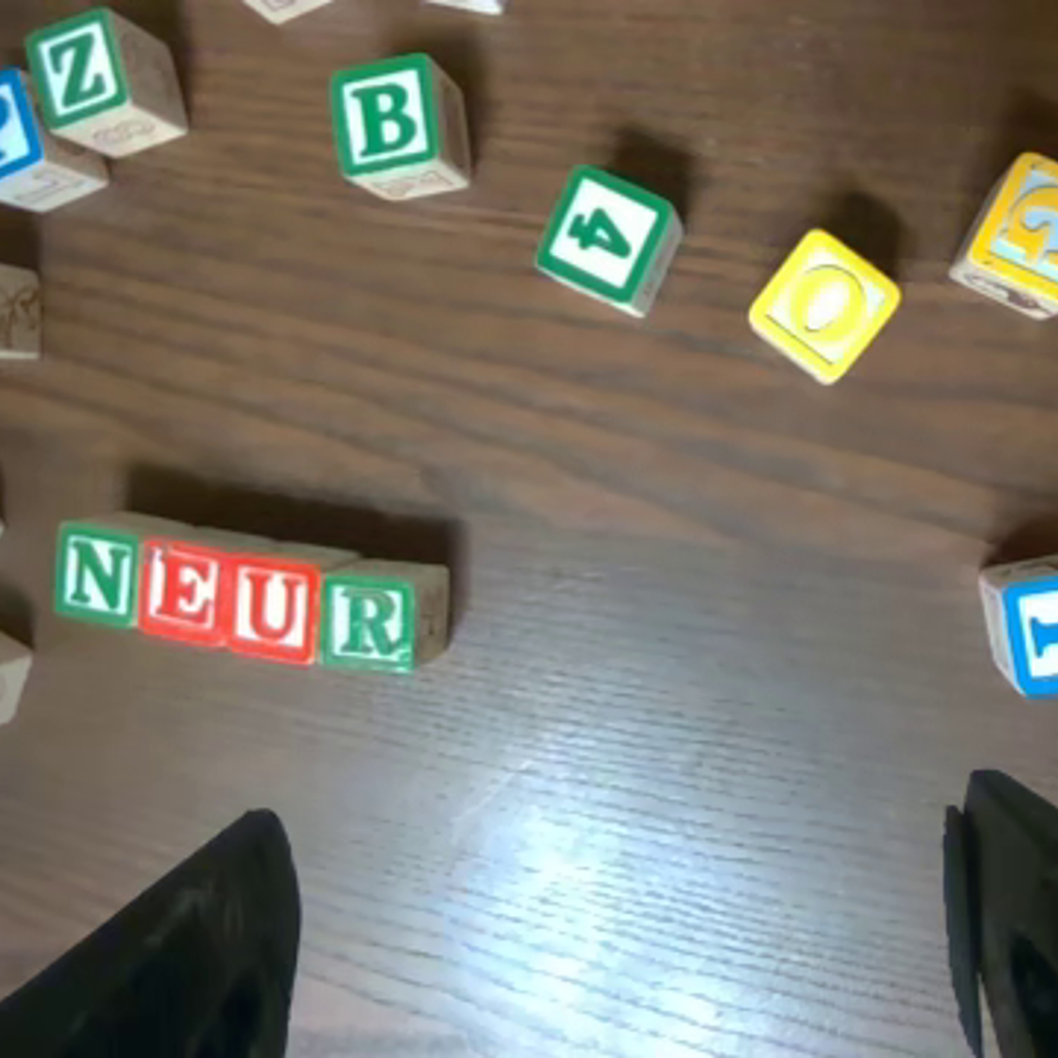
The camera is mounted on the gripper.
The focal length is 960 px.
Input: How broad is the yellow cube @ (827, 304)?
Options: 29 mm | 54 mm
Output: 29 mm
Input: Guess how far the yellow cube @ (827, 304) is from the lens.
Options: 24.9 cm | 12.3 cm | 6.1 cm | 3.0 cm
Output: 24.9 cm
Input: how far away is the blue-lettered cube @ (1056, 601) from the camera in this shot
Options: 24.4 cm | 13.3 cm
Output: 24.4 cm
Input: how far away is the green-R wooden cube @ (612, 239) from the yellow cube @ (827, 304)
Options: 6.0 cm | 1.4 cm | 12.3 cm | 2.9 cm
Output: 6.0 cm
